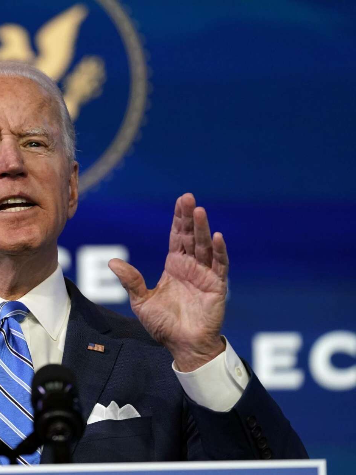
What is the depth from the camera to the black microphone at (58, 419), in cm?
466.3
